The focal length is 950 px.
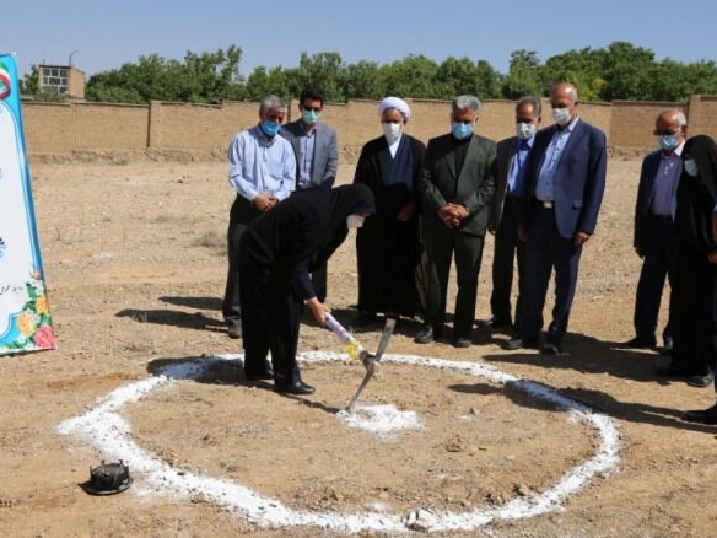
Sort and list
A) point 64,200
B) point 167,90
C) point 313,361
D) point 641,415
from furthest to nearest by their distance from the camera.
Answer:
1. point 167,90
2. point 64,200
3. point 313,361
4. point 641,415

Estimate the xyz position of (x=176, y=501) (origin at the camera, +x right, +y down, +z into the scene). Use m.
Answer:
(-0.92, 1.18, 4.81)

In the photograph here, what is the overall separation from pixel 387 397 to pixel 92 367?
88.8 inches

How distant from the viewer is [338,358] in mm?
7609

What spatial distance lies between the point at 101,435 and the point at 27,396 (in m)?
1.01

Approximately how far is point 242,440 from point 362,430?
0.75m

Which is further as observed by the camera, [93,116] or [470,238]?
[93,116]

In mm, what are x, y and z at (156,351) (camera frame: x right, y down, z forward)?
(-1621, 665, 7613)

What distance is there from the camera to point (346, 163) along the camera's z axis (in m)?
30.7

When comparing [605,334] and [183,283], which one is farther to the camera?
[183,283]

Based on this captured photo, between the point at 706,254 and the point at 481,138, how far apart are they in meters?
2.22

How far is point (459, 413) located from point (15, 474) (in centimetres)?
279

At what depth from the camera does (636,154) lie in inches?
1304

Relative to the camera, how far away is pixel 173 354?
24.8 ft

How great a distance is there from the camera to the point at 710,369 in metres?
7.13

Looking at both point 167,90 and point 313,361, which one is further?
point 167,90

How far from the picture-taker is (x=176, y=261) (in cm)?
1189

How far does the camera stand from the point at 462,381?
702 centimetres

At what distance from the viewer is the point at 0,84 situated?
7.02 metres

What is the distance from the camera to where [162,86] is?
1707 inches

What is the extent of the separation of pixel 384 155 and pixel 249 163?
47.3 inches

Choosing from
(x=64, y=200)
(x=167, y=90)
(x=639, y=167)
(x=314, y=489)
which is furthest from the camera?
(x=167, y=90)

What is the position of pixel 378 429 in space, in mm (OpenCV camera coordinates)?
(127, 1003, 5940)
